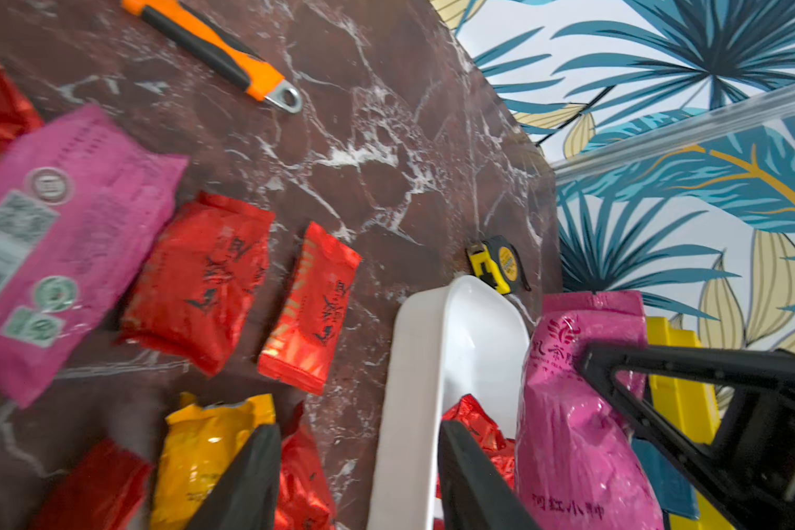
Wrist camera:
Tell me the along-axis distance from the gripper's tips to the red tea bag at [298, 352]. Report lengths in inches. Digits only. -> 5
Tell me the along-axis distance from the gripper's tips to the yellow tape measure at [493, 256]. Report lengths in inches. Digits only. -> 12
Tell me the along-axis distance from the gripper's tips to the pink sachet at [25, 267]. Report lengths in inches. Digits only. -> 2
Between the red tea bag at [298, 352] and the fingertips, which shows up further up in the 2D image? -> the red tea bag at [298, 352]
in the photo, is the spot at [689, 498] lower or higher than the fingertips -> lower
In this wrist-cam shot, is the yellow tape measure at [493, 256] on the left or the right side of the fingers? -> right
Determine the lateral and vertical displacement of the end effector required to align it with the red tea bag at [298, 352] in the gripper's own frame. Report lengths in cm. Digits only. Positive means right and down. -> -4, 9
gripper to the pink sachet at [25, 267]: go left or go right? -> left
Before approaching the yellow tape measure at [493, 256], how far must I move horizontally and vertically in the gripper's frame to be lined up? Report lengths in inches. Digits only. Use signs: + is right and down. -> 6, 5
